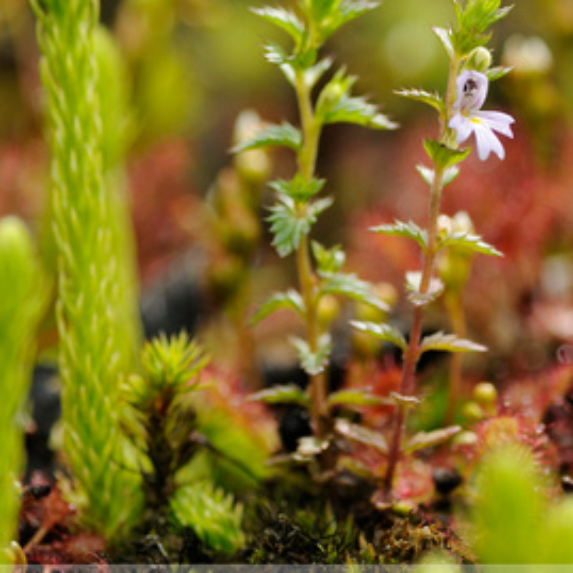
[request] From the green stem near (422, 288), how far is the tiny white flower near (478, 118)?
[reply] 1.4 cm.
